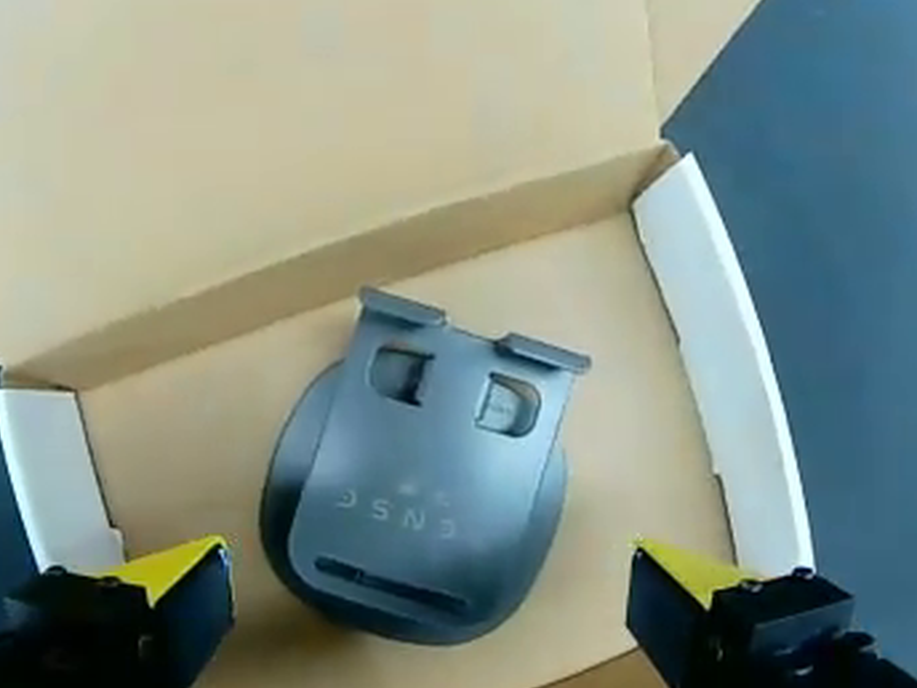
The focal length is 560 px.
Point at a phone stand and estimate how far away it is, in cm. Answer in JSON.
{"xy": [417, 484], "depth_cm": 13.4}
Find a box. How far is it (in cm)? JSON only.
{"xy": [723, 350], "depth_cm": 13.3}
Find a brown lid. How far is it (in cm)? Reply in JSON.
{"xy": [246, 20], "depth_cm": 9.0}
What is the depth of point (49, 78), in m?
0.083
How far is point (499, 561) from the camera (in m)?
0.134
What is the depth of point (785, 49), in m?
0.174
